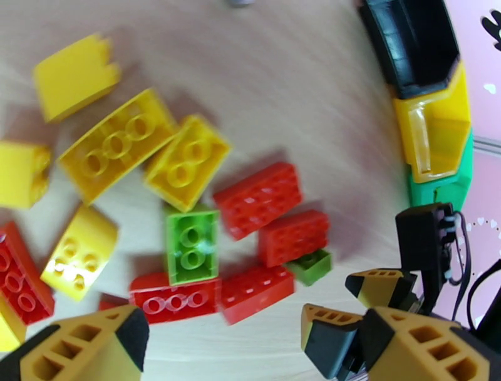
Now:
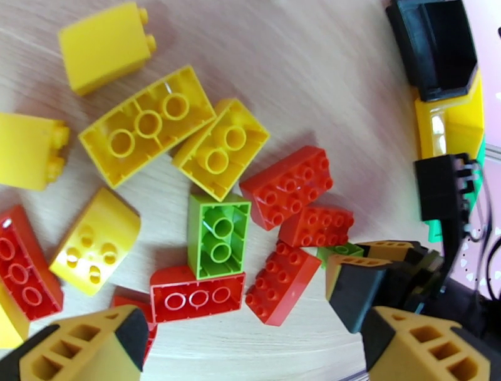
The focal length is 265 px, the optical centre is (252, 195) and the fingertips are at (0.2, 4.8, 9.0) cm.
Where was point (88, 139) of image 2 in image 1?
[66, 161]
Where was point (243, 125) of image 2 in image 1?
[207, 138]
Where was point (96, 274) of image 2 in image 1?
[80, 282]
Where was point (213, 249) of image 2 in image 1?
[183, 256]
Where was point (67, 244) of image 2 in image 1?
[55, 254]
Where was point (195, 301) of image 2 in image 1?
[172, 305]
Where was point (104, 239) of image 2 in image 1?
[86, 249]
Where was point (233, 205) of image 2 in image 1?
[199, 215]
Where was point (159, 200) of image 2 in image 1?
[134, 212]
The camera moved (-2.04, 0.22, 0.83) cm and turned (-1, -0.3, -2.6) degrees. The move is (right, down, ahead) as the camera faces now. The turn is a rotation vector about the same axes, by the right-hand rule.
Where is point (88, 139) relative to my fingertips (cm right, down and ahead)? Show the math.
In image 1: (66, 161)
Lens distortion: too large to triangulate
Depth ≈ 10.1 cm
Right of the camera ≈ -7.5 cm
Down from the camera ≈ -2.6 cm
Offset = (right, down, depth) - fingertips = (-7.5, -2.6, 10.1) - (0.2, 4.8, 9.0) = (-7.7, -7.4, 1.1) cm
Between the fingers? no
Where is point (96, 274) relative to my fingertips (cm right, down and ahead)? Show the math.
In image 1: (80, 282)
Lens distortion: too large to triangulate
Depth ≈ 11.9 cm
Right of the camera ≈ -8.5 cm
Down from the camera ≈ 4.3 cm
Offset = (right, down, depth) - fingertips = (-8.5, 4.3, 11.9) - (0.2, 4.8, 9.0) = (-8.7, -0.5, 2.9) cm
Between the fingers? no
